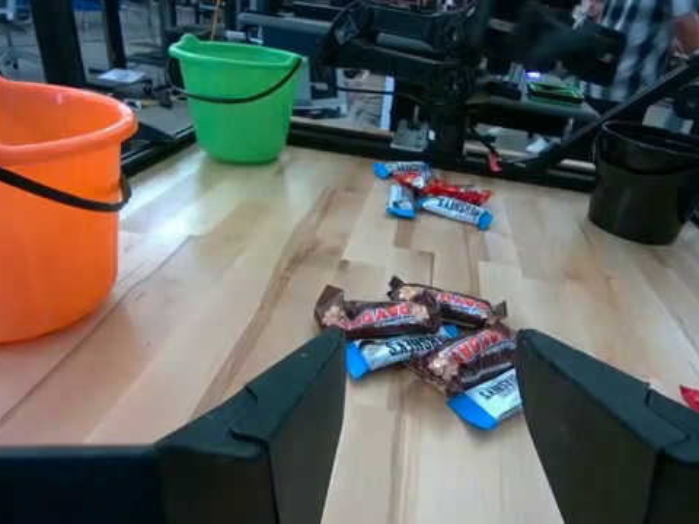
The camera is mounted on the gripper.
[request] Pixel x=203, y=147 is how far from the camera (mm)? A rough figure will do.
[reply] 640 mm
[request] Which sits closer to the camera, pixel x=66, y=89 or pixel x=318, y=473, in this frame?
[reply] Pixel x=318, y=473
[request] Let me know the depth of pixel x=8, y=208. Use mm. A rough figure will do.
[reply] 253 mm
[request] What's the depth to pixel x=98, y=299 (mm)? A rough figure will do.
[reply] 340 mm
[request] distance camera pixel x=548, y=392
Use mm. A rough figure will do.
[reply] 85 mm
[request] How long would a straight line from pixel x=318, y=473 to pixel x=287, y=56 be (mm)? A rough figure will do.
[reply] 673 mm
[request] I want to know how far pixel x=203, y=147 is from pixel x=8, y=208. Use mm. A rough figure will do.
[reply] 407 mm
